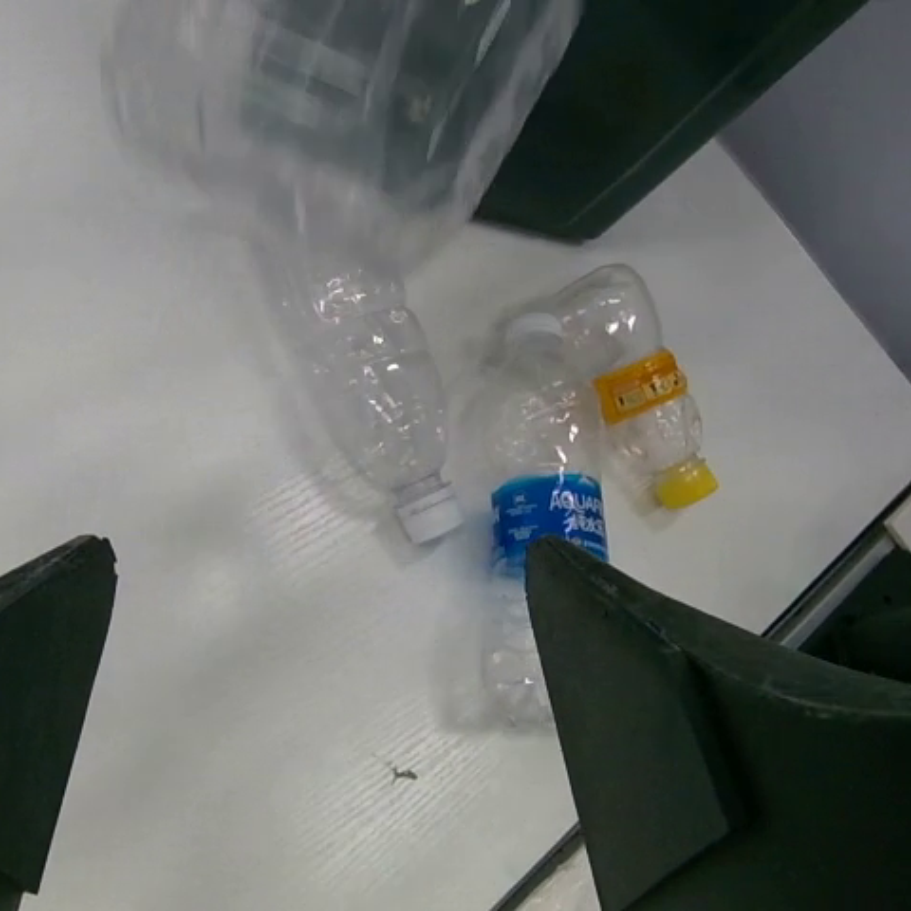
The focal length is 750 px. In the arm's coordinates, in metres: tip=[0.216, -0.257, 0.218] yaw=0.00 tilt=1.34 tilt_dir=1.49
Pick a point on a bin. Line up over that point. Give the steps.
Bin: pixel (648, 95)
Going straight down, the gripper lands at: (190, 690)
Offset right in the picture ≈ 0.196 m
Offset up in the picture ≈ 0.290 m
Picture right, in the arm's axes = (cos(yaw), sin(yaw)) = (cos(0.00), sin(0.00)) = (1.000, 0.000)
Picture up, in the arm's axes = (-sin(yaw), cos(yaw)) = (0.000, 1.000)
Move = offset right × picture right + offset up × picture up = 0.196 × (1.000, 0.000) + 0.290 × (0.000, 1.000) = (0.196, 0.290) m
Goal = tip + move = (0.216, -0.257) + (0.196, 0.290) = (0.412, 0.033) m
Distance to move = √(0.196² + 0.290²) = 0.350 m
Already lined up (within 0.02 m)? 0.350 ≥ 0.02, so no
